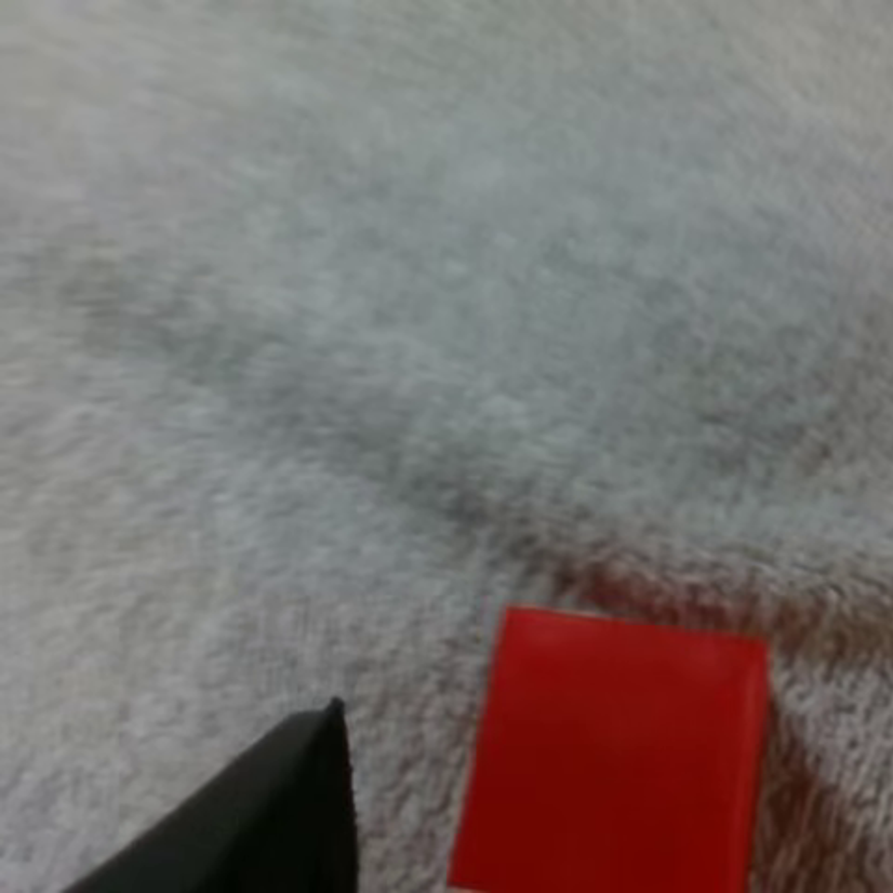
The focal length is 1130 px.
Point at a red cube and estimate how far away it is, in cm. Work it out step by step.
Pixel: (618, 767)
Edges: (477, 746), (755, 784)
Size in pixels = √((755 − 477)² + (784 − 746)²) = 281 px
Physical size ≈ 3.8 cm
Depth = focal length × physical size / size in pixels = 1130 × 3.8 / 281 = 15.3 cm
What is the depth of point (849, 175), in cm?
22.1
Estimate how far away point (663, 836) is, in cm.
14.7
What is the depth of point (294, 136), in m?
0.245
